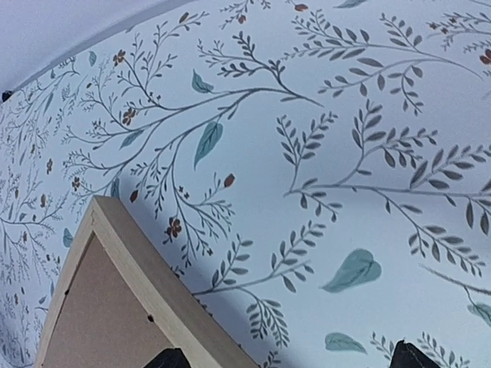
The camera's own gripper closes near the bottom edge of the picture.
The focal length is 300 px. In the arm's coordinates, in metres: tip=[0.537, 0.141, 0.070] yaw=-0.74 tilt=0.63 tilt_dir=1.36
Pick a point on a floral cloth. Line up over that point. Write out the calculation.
Floral cloth: at (340, 167)
Going straight down, the gripper lands at: (328, 319)
Gap right in the image ≈ 0.009 m
Gap up in the image ≈ 0.080 m
Image right, in the arm's axes = (cos(yaw), sin(yaw)) = (cos(-0.74), sin(-0.74)) = (0.738, -0.674)
Image up, in the arm's axes = (-sin(yaw), cos(yaw)) = (0.674, 0.738)
Move = gap right × image right + gap up × image up = 0.009 × (0.738, -0.674) + 0.080 × (0.674, 0.738) = (0.061, 0.053) m
Goal = tip + move = (0.537, 0.141) + (0.061, 0.053) = (0.598, 0.194) m
Distance to move = √(0.061² + 0.053²) = 0.081 m
Lined up before the move (within 0.02 m)? 0.081 ≥ 0.02, so no
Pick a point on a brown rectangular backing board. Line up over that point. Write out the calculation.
Brown rectangular backing board: at (100, 336)
Going straight down, the gripper lands at: (328, 319)
Gap right in the image ≈ -0.161 m
Gap up in the image ≈ -0.028 m
Image right, in the arm's axes = (cos(yaw), sin(yaw)) = (cos(-0.74), sin(-0.74)) = (0.738, -0.674)
Image up, in the arm's axes = (-sin(yaw), cos(yaw)) = (0.674, 0.738)
Move = gap right × image right + gap up × image up = -0.161 × (0.738, -0.674) + (-0.028) × (0.674, 0.738) = (-0.138, 0.088) m
Goal = tip + move = (0.537, 0.141) + (-0.138, 0.088) = (0.399, 0.229) m
Distance to move = √((-0.138)² + 0.088²) = 0.164 m
Lined up before the move (within 0.02 m)? 0.164 ≥ 0.02, so no
